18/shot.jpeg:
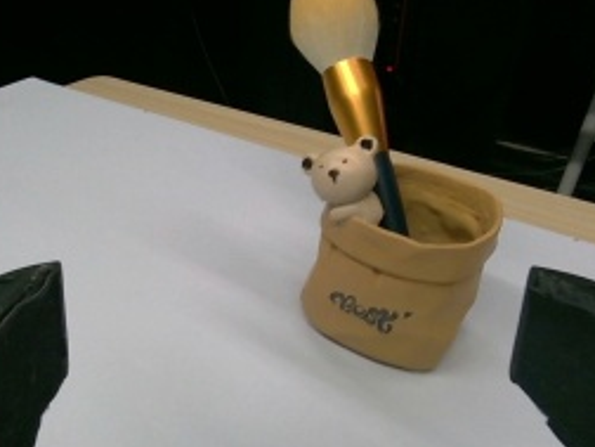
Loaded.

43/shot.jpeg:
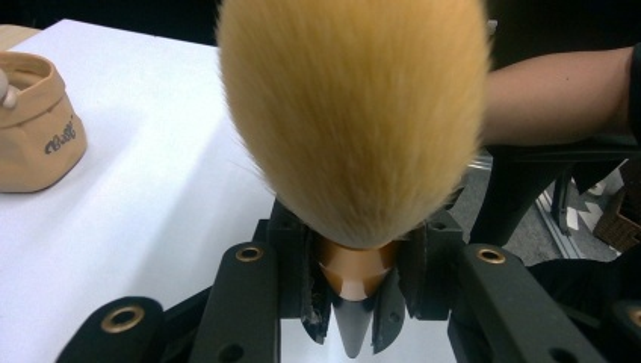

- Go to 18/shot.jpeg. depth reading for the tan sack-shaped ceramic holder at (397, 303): 23 centimeters
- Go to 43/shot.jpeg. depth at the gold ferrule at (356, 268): 9 centimeters
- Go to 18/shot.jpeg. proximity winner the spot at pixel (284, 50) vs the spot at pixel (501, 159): the spot at pixel (284, 50)
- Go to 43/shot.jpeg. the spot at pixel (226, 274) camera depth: 7 centimeters
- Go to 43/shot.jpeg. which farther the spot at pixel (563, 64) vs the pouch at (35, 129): the spot at pixel (563, 64)
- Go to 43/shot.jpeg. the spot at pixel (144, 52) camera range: 42 centimeters
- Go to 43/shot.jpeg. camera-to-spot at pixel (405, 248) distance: 9 centimeters
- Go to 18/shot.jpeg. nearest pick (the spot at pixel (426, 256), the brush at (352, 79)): the spot at pixel (426, 256)
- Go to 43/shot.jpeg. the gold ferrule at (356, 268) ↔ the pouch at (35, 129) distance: 27 centimeters
